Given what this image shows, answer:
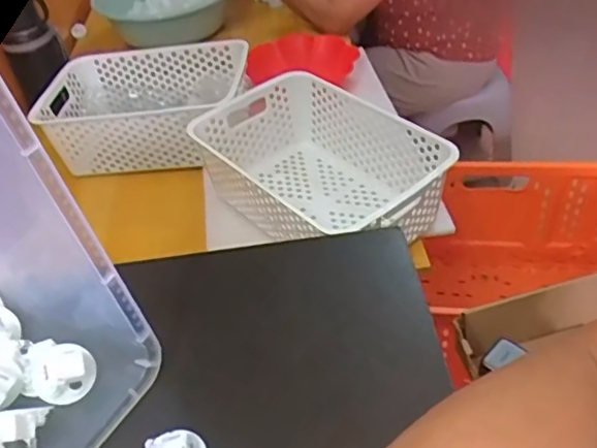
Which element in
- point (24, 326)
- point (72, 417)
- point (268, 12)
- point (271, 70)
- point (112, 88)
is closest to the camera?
point (72, 417)

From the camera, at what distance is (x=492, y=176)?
1213 mm

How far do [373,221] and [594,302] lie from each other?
1.120ft

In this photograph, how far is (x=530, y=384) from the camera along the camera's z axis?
25.6 centimetres

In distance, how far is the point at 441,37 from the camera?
1.290m

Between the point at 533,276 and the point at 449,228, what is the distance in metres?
0.725

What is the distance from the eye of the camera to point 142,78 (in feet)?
3.242

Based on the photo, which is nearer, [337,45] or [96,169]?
[96,169]

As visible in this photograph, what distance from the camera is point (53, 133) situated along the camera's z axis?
2.880 feet

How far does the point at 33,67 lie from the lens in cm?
103.6

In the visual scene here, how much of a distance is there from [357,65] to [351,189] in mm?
309

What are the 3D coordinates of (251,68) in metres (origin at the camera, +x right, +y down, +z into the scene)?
(-0.091, -0.301, 1.151)

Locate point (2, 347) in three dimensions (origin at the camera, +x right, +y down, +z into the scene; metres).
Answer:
(-0.168, 0.070, 0.338)

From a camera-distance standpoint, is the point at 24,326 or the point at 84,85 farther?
the point at 84,85

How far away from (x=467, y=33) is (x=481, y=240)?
1.497 feet

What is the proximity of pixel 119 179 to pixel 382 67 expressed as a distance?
0.680m

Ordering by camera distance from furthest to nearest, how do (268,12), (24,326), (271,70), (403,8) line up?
1. (268,12)
2. (403,8)
3. (271,70)
4. (24,326)

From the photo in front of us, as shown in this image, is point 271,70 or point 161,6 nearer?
point 271,70

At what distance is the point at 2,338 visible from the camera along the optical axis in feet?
1.123

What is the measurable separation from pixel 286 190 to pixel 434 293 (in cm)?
60.7

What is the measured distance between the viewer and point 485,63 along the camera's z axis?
1348 millimetres

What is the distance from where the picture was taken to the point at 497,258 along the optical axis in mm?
1375

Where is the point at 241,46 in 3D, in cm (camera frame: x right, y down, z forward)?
(-9.1, -28.2, 94.3)
